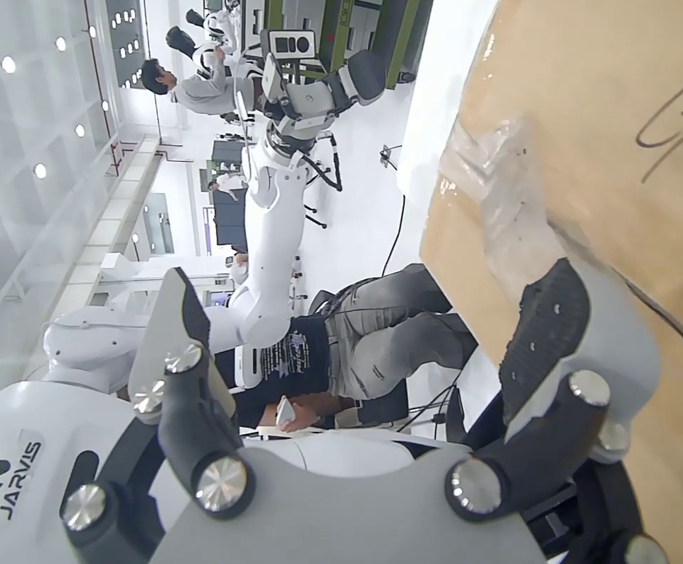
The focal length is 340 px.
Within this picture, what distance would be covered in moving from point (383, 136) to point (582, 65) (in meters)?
2.209

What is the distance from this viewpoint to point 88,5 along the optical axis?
15.319 feet

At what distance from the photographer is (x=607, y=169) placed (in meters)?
0.140

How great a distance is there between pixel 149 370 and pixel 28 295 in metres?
5.390

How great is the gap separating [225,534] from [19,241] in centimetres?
549.1

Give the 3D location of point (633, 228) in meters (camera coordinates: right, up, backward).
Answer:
(0.128, 0.022, -0.133)

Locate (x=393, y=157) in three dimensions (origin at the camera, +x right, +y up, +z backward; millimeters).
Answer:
(310, 784, -2067)

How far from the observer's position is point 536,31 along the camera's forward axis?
164 mm

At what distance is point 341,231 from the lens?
304.8 cm

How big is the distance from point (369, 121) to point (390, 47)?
0.777 meters

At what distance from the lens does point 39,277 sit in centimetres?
420.1

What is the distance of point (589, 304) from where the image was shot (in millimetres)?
71

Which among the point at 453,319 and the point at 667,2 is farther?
the point at 453,319

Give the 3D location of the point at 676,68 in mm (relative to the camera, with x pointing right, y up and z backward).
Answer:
(130, 82, -106)

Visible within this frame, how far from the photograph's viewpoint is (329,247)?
3.377 meters

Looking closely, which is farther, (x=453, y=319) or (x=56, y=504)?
(x=453, y=319)

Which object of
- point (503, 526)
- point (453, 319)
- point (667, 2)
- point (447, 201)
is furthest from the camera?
point (453, 319)

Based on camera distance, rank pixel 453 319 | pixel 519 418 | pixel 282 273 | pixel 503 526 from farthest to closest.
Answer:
pixel 453 319 > pixel 282 273 > pixel 519 418 > pixel 503 526

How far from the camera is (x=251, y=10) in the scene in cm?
167.0

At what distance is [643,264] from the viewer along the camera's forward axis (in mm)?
131

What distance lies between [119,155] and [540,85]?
6.807 m

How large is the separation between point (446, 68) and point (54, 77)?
625.7 centimetres

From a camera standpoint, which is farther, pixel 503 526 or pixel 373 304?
pixel 373 304
